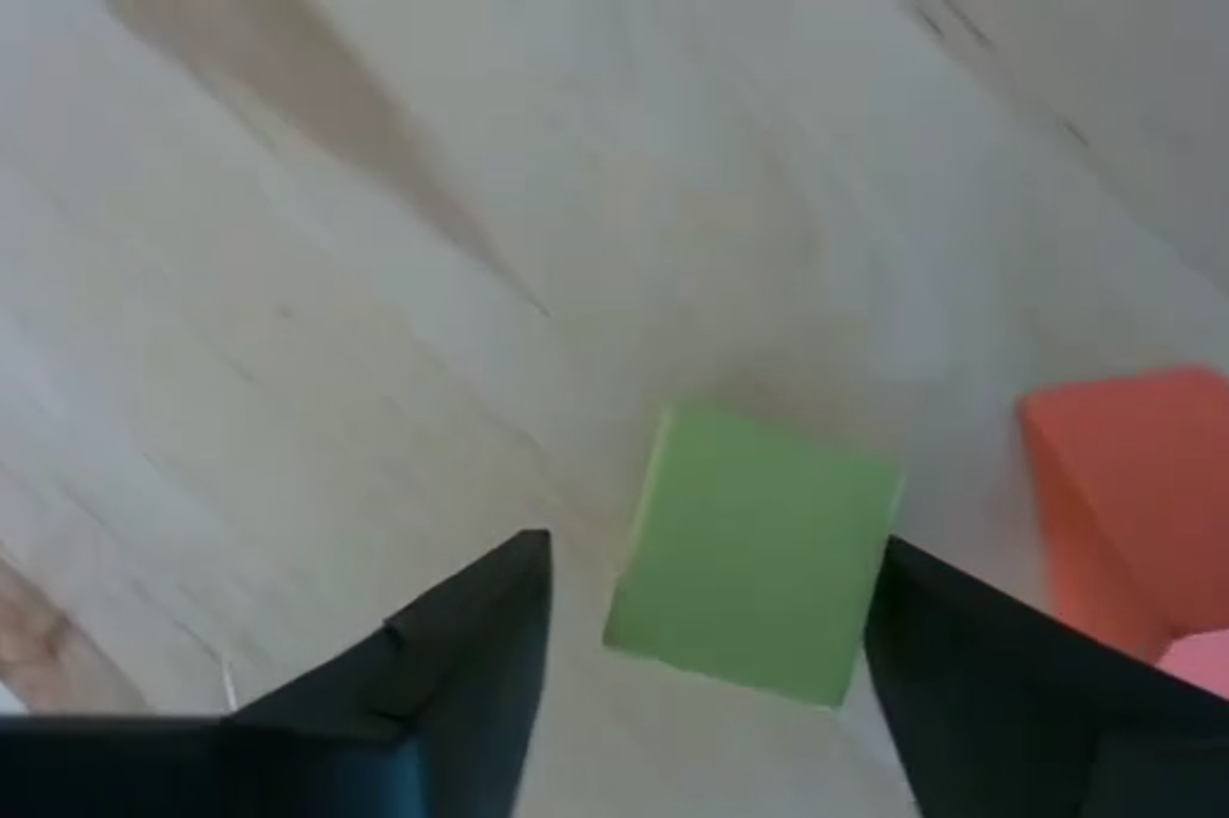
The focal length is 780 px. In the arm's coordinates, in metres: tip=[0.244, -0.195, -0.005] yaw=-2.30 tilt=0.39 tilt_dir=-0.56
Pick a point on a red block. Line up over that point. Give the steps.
Red block: pixel (1201, 516)
Spot straight below the gripper: (716, 570)
Error right in the image ≈ 0.062 m
Error up in the image ≈ 0.007 m
Image right, in the arm's axes = (cos(yaw), sin(yaw)) = (cos(-2.30), sin(-2.30)) = (-0.666, -0.746)
Image up, in the arm's axes = (-sin(yaw), cos(yaw)) = (0.746, -0.666)
Move = error right × image right + error up × image up = 0.062 × (-0.666, -0.746) + 0.007 × (0.746, -0.666) = (-0.036, -0.051) m
Target = tip + move = (0.244, -0.195) + (-0.036, -0.051) = (0.208, -0.246) m
Distance to move = √((-0.036)² + (-0.051)²) = 0.062 m
Lined up to begin with (within 0.02 m)? 0.062 ≥ 0.02, so no
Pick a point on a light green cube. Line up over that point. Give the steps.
Light green cube: pixel (752, 554)
Spot straight below the gripper: (716, 570)
Error right in the image ≈ 0.004 m
Error up in the image ≈ 0.004 m
Image right, in the arm's axes = (cos(yaw), sin(yaw)) = (cos(-2.30), sin(-2.30)) = (-0.666, -0.746)
Image up, in the arm's axes = (-sin(yaw), cos(yaw)) = (0.746, -0.666)
Move = error right × image right + error up × image up = 0.004 × (-0.666, -0.746) + 0.004 × (0.746, -0.666) = (0.000, -0.006) m
Target = tip + move = (0.244, -0.195) + (0.000, -0.006) = (0.244, -0.201) m
Distance to move = √(0.000² + (-0.006)²) = 0.006 m
Lined up to begin with (within 0.02 m)? 0.006 < 0.02, so yes
